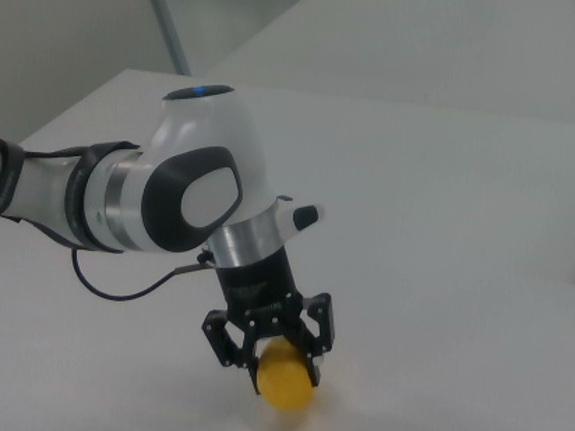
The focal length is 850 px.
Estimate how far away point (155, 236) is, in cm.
73.2
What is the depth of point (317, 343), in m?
0.916
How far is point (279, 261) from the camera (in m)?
0.873
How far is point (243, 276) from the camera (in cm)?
85.4
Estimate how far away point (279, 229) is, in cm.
85.9
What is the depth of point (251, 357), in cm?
92.1
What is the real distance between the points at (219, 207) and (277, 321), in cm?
18.3
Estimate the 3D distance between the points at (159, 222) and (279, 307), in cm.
21.3
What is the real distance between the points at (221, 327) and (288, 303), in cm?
8.4
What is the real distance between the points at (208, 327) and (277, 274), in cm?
10.7
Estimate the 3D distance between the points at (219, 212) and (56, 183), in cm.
15.1
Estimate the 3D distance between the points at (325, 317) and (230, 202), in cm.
19.0
